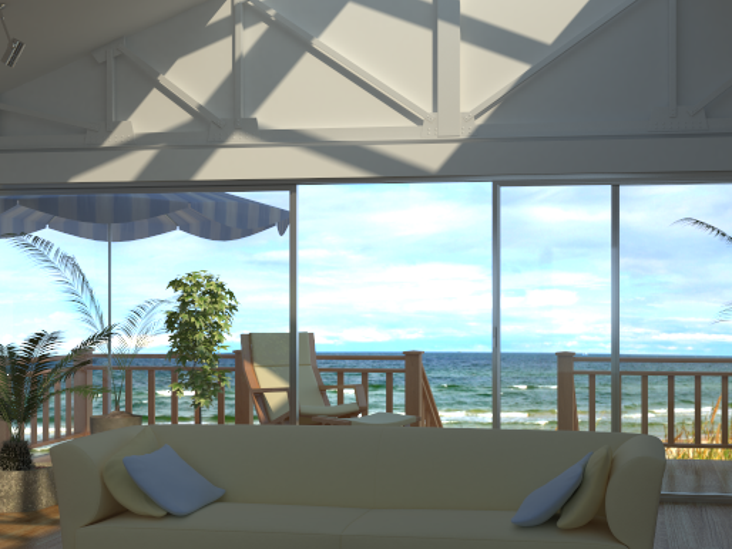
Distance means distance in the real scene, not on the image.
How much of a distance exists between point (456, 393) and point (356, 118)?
6.91m

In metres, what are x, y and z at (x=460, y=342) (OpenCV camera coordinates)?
(1.09, 0.78, 14.48)

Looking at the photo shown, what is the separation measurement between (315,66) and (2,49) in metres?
1.92

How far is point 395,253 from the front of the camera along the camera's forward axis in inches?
573

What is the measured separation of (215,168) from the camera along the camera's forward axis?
8.17m

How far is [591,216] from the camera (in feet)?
25.3

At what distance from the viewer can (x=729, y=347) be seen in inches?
296

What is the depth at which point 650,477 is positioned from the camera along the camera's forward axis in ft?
15.1

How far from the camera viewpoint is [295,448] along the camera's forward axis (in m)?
5.57

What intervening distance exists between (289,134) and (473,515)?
3.74 meters

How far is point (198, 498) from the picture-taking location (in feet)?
17.0

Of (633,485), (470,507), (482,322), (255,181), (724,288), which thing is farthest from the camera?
(482,322)

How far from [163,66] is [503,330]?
9.29 feet

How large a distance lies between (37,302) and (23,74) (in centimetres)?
150

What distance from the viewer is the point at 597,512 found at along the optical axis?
5210 millimetres

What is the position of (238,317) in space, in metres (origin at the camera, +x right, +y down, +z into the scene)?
(-0.83, 0.28, 8.24)

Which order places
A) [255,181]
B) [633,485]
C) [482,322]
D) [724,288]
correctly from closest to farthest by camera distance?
[633,485] < [724,288] < [255,181] < [482,322]

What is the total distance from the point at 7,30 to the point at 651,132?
389cm

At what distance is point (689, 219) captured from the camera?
24.9ft

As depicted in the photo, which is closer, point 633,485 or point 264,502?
point 633,485

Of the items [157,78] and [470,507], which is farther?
[157,78]

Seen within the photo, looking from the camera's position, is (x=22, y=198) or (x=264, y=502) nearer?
(x=264, y=502)

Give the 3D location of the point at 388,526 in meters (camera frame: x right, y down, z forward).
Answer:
(0.09, 0.97, 4.84)
